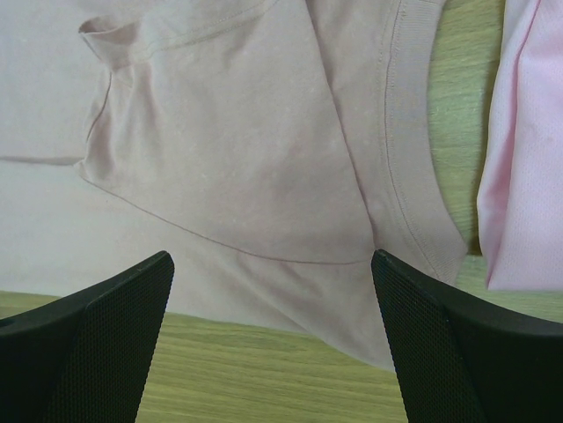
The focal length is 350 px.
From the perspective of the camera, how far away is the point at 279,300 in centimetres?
23.6

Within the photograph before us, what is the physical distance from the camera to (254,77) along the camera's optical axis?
0.22 m

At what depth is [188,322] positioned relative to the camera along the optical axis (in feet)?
0.87

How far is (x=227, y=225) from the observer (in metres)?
0.24

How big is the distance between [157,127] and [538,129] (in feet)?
0.74

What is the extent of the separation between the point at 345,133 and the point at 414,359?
0.14 meters

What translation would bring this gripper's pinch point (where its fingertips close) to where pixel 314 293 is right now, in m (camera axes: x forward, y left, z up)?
(0.078, -0.026, -0.033)

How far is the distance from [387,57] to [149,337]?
0.18 m

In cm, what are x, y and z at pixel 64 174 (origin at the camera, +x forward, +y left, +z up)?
(28.0, 17.9, 3.1)

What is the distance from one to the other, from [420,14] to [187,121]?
154 mm

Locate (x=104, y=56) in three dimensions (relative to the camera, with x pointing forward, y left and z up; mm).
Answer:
(249, 131, 114)

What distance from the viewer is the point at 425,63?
0.606 feet

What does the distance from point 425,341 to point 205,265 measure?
183 mm

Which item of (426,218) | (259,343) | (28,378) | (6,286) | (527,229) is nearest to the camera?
(28,378)

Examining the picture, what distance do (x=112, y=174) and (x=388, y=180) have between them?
0.20 m

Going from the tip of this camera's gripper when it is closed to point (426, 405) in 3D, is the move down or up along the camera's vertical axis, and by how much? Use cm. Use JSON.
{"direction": "down", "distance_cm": 3.3}

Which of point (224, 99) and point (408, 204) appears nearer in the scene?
point (408, 204)

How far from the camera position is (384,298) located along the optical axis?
0.13m

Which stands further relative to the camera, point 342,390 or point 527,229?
point 342,390

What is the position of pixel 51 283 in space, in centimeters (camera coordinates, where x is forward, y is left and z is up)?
(30.5, 20.8, -6.2)

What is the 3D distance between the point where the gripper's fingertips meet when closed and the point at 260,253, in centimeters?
8.7

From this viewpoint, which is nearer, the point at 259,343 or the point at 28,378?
the point at 28,378

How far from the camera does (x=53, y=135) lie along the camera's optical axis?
0.28m

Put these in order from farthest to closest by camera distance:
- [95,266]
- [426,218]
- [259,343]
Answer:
1. [95,266]
2. [259,343]
3. [426,218]

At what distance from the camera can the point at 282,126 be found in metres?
0.21

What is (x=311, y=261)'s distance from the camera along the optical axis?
0.22 meters

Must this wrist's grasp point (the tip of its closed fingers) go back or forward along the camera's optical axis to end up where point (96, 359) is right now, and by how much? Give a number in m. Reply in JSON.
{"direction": "back", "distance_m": 0.059}
